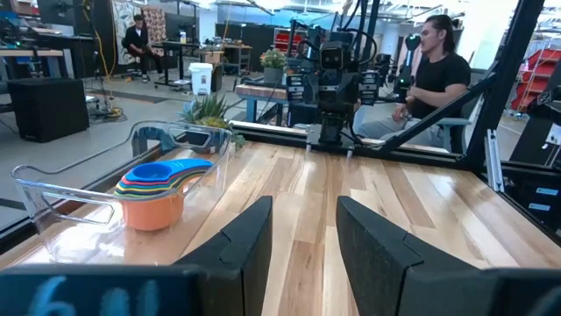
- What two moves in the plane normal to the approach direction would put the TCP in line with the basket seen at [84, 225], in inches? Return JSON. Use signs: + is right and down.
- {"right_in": -11.1, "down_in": 6.2}
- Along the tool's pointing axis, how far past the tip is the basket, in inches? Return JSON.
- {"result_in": 9.2}
